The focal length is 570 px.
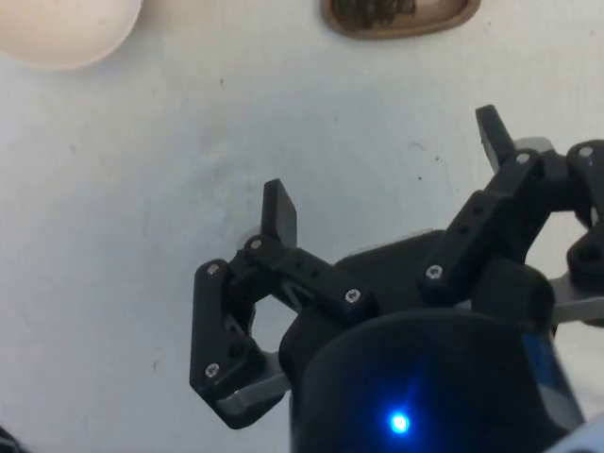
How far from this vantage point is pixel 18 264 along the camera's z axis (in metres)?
0.504

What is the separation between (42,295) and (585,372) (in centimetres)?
52.9

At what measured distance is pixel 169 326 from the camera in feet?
1.805

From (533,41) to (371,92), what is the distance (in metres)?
0.107

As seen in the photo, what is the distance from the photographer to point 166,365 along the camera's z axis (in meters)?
0.587

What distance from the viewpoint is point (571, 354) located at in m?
0.563

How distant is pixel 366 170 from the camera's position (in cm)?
43.7

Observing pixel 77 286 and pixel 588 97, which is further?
pixel 77 286

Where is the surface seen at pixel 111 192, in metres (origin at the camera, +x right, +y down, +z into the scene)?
(-0.151, -0.034, 0.454)

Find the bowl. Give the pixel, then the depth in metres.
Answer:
(60, 28), 0.356 metres

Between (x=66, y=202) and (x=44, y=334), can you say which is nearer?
(x=66, y=202)

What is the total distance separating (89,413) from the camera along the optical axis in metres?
0.643

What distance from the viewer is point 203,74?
39.1 cm

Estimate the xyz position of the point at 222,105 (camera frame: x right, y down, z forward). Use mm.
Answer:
(-57, -93, 405)

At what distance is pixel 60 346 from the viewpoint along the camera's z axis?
0.572 meters

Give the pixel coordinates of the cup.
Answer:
(400, 14)

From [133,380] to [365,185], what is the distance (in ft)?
1.101

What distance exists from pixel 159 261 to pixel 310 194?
0.149m
